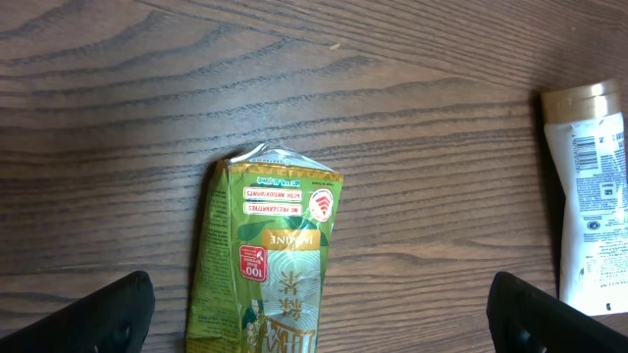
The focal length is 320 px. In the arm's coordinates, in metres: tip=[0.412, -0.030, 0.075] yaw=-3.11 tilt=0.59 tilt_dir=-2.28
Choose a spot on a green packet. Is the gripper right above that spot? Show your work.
Green packet: pixel (273, 196)
Spot straight below the gripper: (274, 257)
Error right in the picture ≈ 0.000 m
Error up in the picture ≈ 0.024 m
Picture right, in the arm's axes = (cos(yaw), sin(yaw)) = (cos(-3.11), sin(-3.11)) = (-1.000, -0.032)
Picture up, in the arm's axes = (-sin(yaw), cos(yaw)) = (0.032, -1.000)
Move = error right × picture right + error up × picture up = 0.000 × (-1.000, -0.032) + 0.024 × (0.032, -1.000) = (0.001, -0.024) m
New position = tip + move = (0.412, -0.030) + (0.001, -0.024) = (0.413, -0.054) m
Length of the move = √(0.001² + (-0.024)²) = 0.024 m
Lined up (within 0.02 m)? 0.024 ≥ 0.02, so no
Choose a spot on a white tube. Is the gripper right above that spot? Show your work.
White tube: pixel (581, 109)
Spot straight below the gripper: (274, 257)
Error right in the picture ≈ 0.258 m
Error up in the picture ≈ 0.084 m
Picture right, in the arm's axes = (cos(yaw), sin(yaw)) = (cos(-3.11), sin(-3.11)) = (-1.000, -0.032)
Picture up, in the arm's axes = (-sin(yaw), cos(yaw)) = (0.032, -1.000)
Move = error right × picture right + error up × picture up = 0.258 × (-1.000, -0.032) + 0.084 × (0.032, -1.000) = (-0.255, -0.092) m
New position = tip + move = (0.412, -0.030) + (-0.255, -0.092) = (0.157, -0.122) m
Length of the move = √((-0.255)² + (-0.092)²) = 0.271 m
Lined up (within 0.02 m)? 0.271 ≥ 0.02, so no
